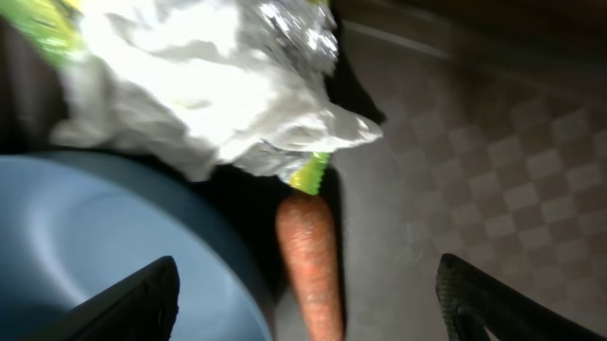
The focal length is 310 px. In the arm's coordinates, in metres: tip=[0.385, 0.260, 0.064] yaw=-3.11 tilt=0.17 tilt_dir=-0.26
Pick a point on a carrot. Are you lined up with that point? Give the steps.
Carrot: pixel (304, 219)
Spot straight below the gripper: (319, 205)
Gap right in the image ≈ -0.005 m
Gap up in the image ≈ -0.005 m
Image right, in the arm's axes = (cos(yaw), sin(yaw)) = (cos(-3.11), sin(-3.11)) = (-1.000, -0.032)
Image up, in the arm's axes = (-sin(yaw), cos(yaw)) = (0.032, -1.000)
Move = gap right × image right + gap up × image up = -0.005 × (-1.000, -0.032) + (-0.005) × (0.032, -1.000) = (0.005, 0.005) m
Target = tip + move = (0.385, 0.260) + (0.005, 0.005) = (0.390, 0.265) m
Length of the move = √(0.005² + 0.005²) = 0.007 m
Lined up (within 0.02 m)? 0.007 < 0.02, so yes
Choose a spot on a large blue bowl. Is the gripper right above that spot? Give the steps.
Large blue bowl: pixel (98, 216)
Spot straight below the gripper: (319, 205)
Gap right in the image ≈ -0.140 m
Gap up in the image ≈ -0.032 m
Image right, in the arm's axes = (cos(yaw), sin(yaw)) = (cos(-3.11), sin(-3.11)) = (-1.000, -0.032)
Image up, in the arm's axes = (-sin(yaw), cos(yaw)) = (0.032, -1.000)
Move = gap right × image right + gap up × image up = -0.140 × (-1.000, -0.032) + (-0.032) × (0.032, -1.000) = (0.139, 0.036) m
Target = tip + move = (0.385, 0.260) + (0.139, 0.036) = (0.524, 0.296) m
Length of the move = √(0.139² + 0.036²) = 0.144 m
Lined up (within 0.02 m)? 0.144 ≥ 0.02, so no
